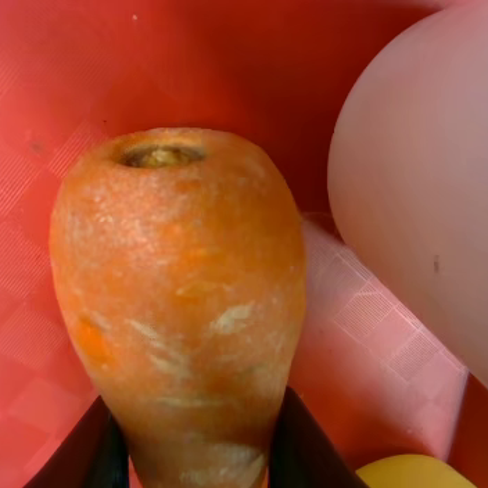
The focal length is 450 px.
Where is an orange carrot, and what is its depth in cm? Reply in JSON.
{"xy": [178, 255], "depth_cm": 6.1}
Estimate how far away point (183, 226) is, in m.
0.06
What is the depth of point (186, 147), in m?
0.07
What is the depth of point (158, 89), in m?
0.08
